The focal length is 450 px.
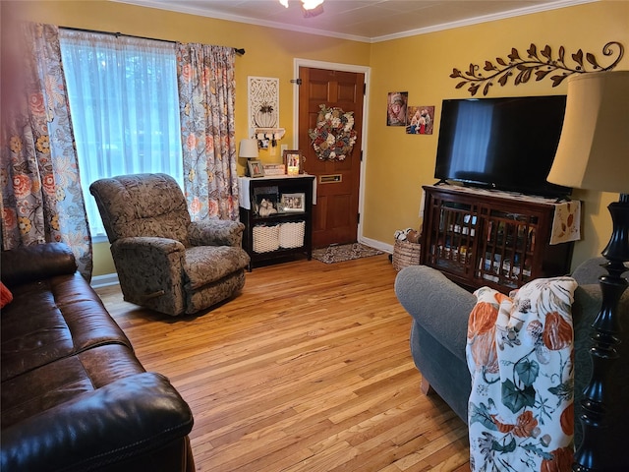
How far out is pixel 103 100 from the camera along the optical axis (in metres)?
3.65

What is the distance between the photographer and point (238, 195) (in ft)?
14.6

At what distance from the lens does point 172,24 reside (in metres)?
3.89

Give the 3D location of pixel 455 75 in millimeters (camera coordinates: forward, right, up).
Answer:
(4227, 1335, 1521)

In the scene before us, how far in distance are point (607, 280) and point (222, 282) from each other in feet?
8.82

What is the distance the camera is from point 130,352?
1877 mm

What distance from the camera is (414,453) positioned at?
2.01 m

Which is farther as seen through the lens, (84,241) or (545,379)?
(84,241)

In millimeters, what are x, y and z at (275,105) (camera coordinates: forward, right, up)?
(4648, -404, 1355)

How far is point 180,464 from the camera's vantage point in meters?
1.25

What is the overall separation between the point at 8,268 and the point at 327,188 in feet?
11.3

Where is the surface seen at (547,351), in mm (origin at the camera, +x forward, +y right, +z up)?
(1500, 784, -388)

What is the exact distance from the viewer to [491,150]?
3822 mm

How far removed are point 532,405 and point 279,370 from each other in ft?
4.82

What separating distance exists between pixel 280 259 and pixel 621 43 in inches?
136

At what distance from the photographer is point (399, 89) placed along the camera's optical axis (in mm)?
4848

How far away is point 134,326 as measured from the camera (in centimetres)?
318

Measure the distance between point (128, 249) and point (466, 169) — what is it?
2.94 meters

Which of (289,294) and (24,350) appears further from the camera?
(289,294)

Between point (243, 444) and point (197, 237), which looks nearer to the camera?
point (243, 444)

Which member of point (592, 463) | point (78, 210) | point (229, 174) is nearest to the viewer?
point (592, 463)

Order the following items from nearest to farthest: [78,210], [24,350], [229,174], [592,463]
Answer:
1. [592,463]
2. [24,350]
3. [78,210]
4. [229,174]

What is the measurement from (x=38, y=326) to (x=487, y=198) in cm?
322
